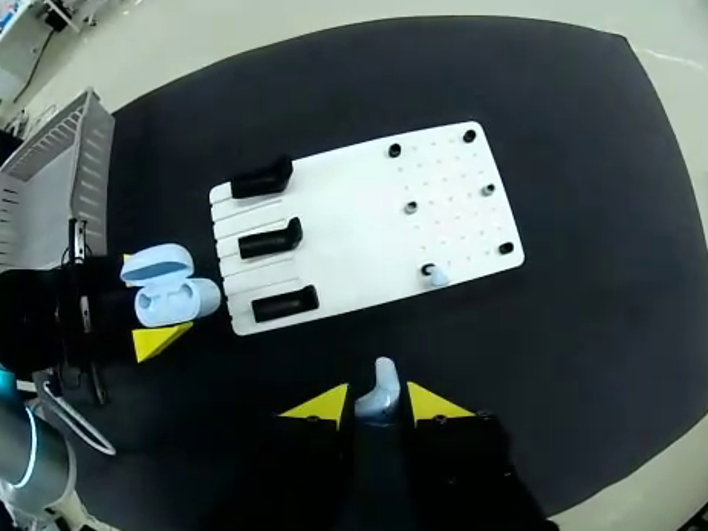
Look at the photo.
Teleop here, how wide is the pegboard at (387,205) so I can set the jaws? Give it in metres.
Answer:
The real width of the pegboard at (387,205) is roughly 0.156 metres.
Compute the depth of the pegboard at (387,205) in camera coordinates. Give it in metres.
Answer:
The pegboard at (387,205) is at a depth of 0.302 metres.
